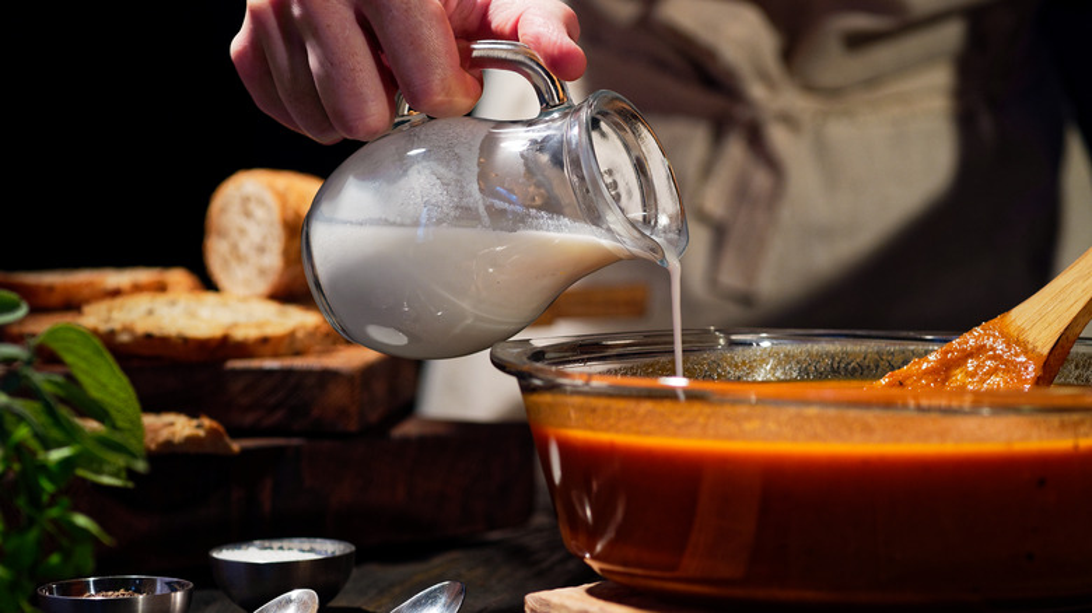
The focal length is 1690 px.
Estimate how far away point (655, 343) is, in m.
0.584
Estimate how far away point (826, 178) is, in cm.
101.8
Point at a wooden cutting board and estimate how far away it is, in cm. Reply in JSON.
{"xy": [321, 493], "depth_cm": 71.5}
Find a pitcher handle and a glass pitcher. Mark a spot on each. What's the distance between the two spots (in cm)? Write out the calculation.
Pitcher handle: at (504, 62), depth ≈ 56.3 cm
Glass pitcher: at (485, 217), depth ≈ 53.4 cm
Difference across the image ≈ 5.4 cm
Depth difference = 56.3 - 53.4 = 2.9 cm
Straight-line distance = √(difference across the image² + depth difference²) = √(5.4² + 2.9²) = 6.1 cm
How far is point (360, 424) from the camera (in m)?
0.741
